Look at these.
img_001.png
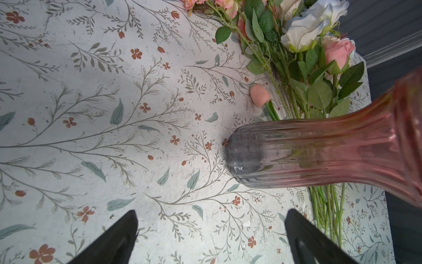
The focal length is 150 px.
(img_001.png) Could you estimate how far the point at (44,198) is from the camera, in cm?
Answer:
16.4
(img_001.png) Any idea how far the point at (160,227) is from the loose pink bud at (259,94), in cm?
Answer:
26.3
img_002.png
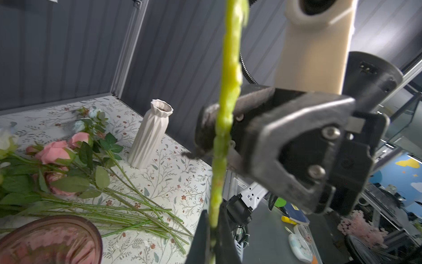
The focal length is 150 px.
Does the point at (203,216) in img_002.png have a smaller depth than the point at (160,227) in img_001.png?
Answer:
yep
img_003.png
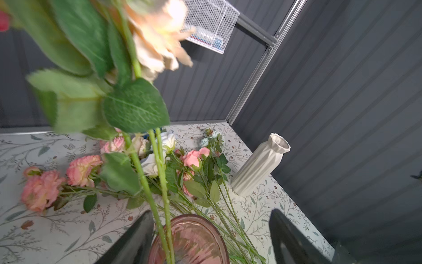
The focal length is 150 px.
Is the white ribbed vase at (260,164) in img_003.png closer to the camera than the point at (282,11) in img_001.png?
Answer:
nope
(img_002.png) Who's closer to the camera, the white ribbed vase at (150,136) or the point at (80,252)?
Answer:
point at (80,252)
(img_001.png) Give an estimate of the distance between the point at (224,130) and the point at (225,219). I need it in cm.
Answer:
14.2
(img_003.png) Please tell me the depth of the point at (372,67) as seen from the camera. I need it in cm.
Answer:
50.8
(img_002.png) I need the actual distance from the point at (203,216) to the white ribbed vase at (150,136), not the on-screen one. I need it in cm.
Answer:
45.1
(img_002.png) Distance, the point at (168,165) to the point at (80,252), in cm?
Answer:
45.7
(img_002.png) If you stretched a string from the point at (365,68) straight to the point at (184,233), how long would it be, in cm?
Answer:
52.7
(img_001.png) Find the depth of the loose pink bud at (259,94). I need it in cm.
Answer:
28.9
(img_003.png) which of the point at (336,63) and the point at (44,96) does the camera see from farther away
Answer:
point at (336,63)
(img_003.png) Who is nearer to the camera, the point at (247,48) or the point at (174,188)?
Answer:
point at (174,188)
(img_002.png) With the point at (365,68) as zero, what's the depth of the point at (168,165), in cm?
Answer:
50.2
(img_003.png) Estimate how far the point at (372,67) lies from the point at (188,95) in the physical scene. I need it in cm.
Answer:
67.1
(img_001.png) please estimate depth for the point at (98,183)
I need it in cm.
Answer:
18.6
